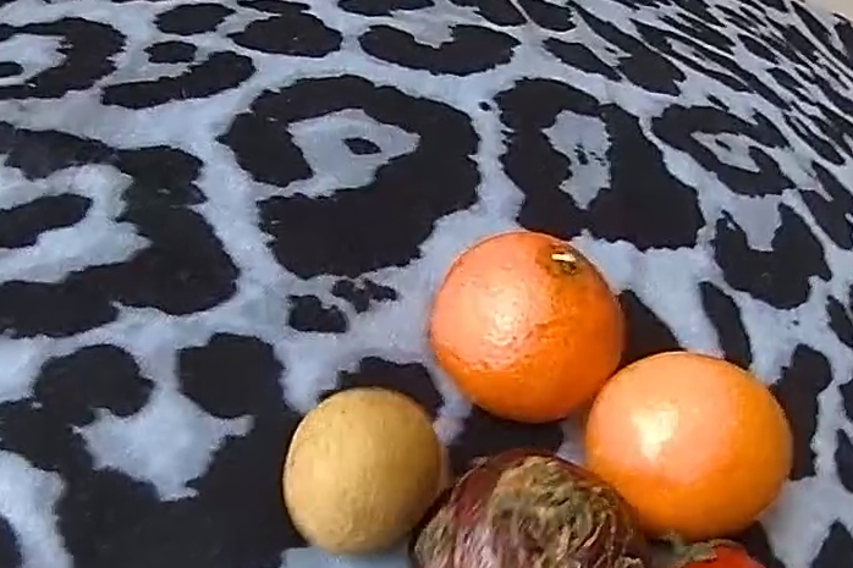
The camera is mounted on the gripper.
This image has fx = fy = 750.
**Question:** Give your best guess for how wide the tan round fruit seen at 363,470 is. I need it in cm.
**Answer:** 2.6 centimetres.

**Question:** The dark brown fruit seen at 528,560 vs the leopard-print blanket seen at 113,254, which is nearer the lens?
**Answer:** The dark brown fruit.

